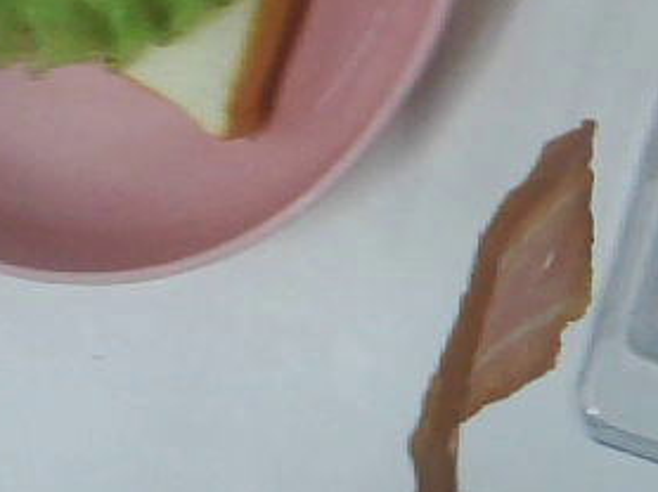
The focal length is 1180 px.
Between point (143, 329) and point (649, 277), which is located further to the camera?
point (143, 329)

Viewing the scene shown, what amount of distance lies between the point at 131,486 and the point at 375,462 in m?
0.07

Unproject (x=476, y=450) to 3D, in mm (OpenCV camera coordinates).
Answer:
(38, 52, 299)

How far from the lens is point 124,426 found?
0.33 metres

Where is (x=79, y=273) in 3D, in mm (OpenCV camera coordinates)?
(-60, 7, 287)

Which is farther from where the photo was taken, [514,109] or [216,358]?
[216,358]

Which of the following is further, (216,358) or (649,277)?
(216,358)

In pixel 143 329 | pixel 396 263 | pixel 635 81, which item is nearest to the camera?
pixel 635 81

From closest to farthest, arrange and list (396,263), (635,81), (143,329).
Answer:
(635,81)
(396,263)
(143,329)

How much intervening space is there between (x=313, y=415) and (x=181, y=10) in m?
0.11

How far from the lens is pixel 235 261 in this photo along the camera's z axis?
30.9 centimetres

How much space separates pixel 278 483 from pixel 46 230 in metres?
0.09

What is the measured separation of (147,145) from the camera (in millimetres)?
302

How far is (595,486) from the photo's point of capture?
0.29 metres

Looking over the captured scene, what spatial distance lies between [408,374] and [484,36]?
87 millimetres

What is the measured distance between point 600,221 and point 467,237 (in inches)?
1.28

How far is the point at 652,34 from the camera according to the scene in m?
0.27

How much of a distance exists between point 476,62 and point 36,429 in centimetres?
16.0

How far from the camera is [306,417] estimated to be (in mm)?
311

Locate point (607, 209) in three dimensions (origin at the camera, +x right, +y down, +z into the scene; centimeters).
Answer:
(6.6, -0.9, 27.9)

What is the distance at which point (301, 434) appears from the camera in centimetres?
31.2

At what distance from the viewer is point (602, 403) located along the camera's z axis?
0.944ft

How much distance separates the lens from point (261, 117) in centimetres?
29.2
